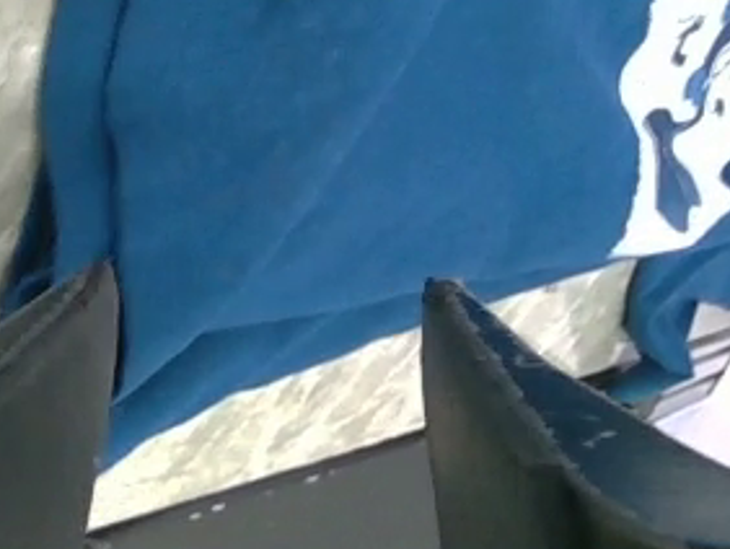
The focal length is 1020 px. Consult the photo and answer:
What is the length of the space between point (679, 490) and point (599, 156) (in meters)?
0.31

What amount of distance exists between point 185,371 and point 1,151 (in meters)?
0.09

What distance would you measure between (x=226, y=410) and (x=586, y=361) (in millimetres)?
311

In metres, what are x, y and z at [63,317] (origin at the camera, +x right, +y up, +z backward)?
(-0.036, -0.005, -0.121)

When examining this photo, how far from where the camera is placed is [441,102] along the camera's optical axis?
11.58 inches

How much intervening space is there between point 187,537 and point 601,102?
21.0 cm

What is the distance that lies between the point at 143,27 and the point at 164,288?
0.06m

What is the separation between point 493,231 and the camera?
1.114ft

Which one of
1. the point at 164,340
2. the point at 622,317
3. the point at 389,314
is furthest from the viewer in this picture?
the point at 622,317

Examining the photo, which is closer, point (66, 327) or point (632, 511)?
point (632, 511)

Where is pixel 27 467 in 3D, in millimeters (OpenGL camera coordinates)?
(-35, -20, -106)

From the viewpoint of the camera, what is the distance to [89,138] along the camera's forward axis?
0.21 metres

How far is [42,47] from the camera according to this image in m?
0.20

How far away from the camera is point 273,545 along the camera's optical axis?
407 millimetres

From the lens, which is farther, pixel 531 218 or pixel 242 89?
pixel 531 218

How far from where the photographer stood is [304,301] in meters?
0.29

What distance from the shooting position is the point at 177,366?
0.873 feet

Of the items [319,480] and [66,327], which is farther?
[319,480]

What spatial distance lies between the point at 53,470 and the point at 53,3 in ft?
0.35

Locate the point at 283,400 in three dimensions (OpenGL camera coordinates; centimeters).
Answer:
(-2.8, -4.2, -35.2)

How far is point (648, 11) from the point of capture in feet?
1.25

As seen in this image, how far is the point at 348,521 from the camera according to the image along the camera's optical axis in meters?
0.45

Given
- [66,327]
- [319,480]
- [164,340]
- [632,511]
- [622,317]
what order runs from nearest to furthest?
[632,511], [66,327], [164,340], [319,480], [622,317]
